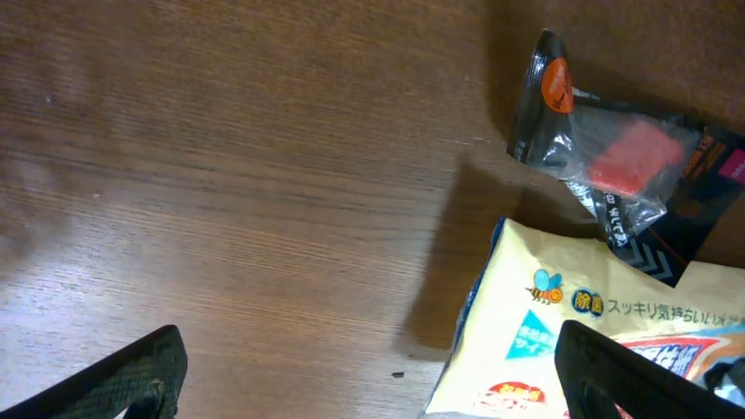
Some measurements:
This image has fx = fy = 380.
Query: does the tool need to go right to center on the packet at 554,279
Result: yes
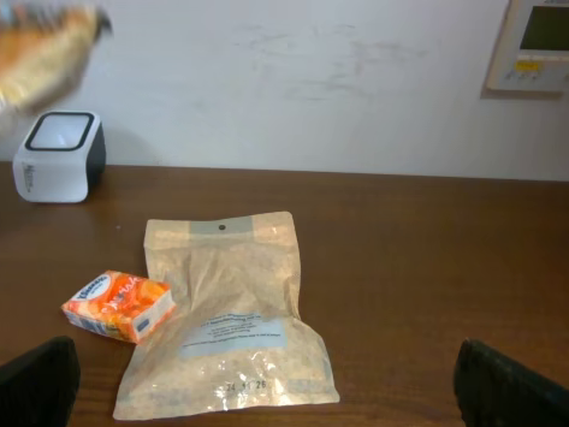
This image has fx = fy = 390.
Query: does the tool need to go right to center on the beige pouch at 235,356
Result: no
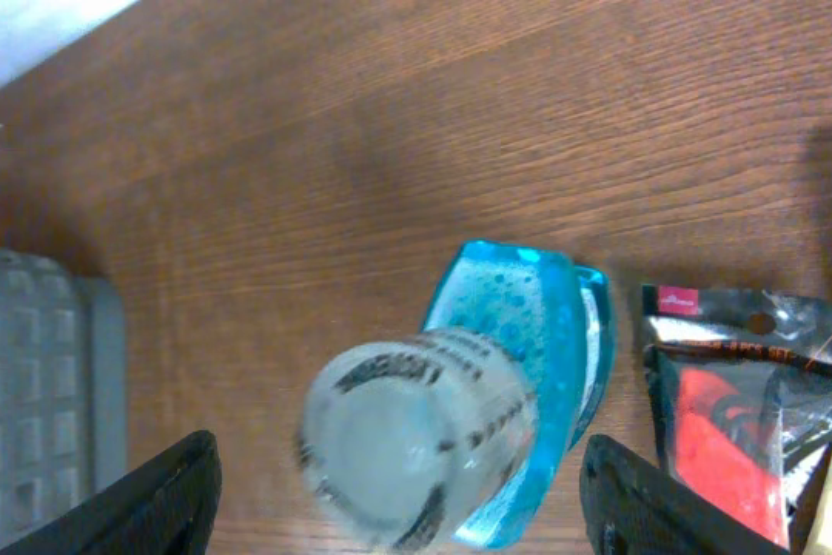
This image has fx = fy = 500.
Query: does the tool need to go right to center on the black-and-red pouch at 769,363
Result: yes
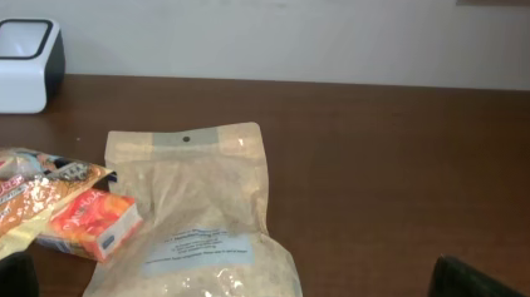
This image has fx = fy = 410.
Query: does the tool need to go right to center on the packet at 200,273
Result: no
